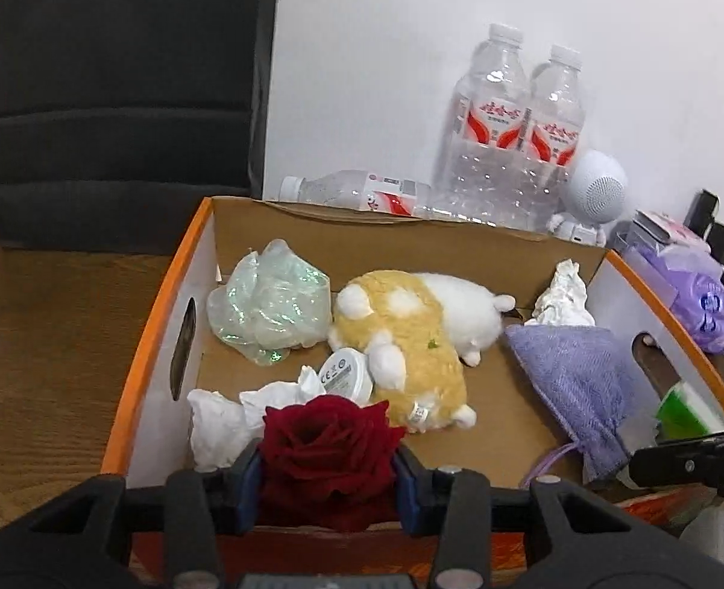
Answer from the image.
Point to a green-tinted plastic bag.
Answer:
(272, 304)
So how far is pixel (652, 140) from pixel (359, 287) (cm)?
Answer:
It's about 45.7 cm.
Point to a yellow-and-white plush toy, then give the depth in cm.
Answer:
(410, 328), 23.8 cm
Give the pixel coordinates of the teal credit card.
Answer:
I don't see a teal credit card.
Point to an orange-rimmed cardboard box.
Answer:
(151, 322)
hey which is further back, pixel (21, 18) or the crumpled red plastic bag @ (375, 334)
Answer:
I can't tell, because I don't see any crumpled red plastic bag.
